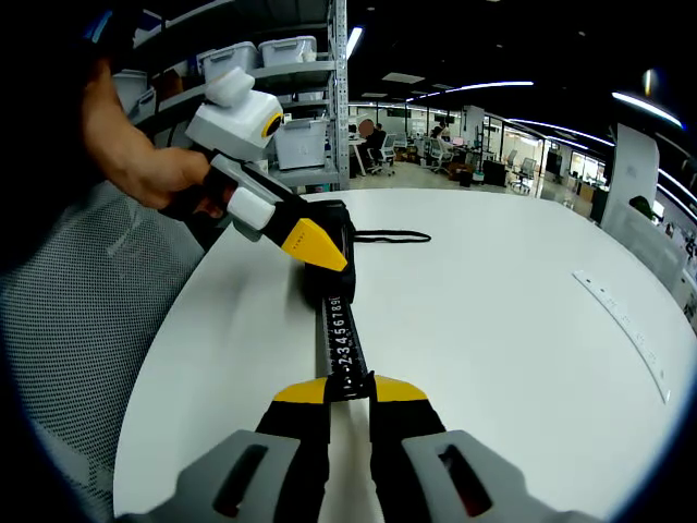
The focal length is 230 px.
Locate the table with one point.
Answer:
[632, 328]

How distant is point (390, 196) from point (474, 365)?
0.434 m

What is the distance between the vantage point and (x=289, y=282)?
248 millimetres

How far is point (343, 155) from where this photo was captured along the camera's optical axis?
3.020 feet

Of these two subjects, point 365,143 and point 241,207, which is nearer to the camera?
point 241,207

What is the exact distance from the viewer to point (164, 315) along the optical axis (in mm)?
224

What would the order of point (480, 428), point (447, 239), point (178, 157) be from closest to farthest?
point (480, 428), point (178, 157), point (447, 239)

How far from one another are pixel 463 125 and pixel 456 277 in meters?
6.437

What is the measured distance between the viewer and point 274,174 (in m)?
1.018

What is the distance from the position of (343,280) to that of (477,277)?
0.165 meters

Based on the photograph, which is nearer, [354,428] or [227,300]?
[354,428]

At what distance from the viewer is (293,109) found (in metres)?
1.792

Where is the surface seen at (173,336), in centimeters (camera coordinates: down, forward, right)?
(6.9, 17.4, -18.0)

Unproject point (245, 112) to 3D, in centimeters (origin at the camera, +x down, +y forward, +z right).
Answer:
(-13.2, 14.8, -9.0)

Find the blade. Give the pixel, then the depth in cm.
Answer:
[340, 332], 15.0 cm

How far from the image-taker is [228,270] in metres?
0.273

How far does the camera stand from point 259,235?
7.35 inches

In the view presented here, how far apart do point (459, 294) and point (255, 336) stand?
0.203 m

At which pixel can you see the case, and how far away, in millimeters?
[341,281], 193 millimeters

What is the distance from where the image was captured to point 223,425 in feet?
0.366
